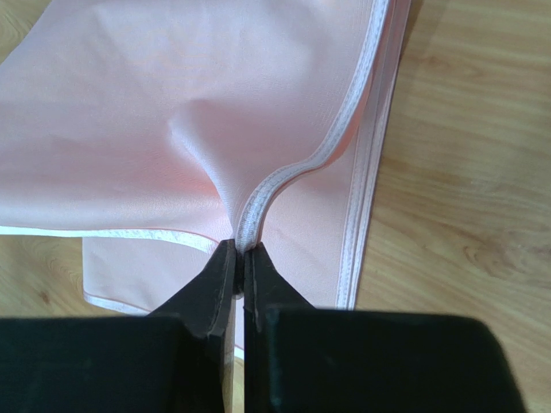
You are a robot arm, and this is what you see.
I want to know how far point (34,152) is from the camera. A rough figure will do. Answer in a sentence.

The depth is 205 mm.

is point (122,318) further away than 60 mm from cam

No.

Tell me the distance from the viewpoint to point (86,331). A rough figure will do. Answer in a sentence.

That's 31 mm.

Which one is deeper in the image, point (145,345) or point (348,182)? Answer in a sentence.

The more distant is point (348,182).

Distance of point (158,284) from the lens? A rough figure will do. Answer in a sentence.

It's roughly 311 mm from the lens.

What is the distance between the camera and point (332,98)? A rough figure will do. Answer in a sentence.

It's roughly 212 mm from the lens.

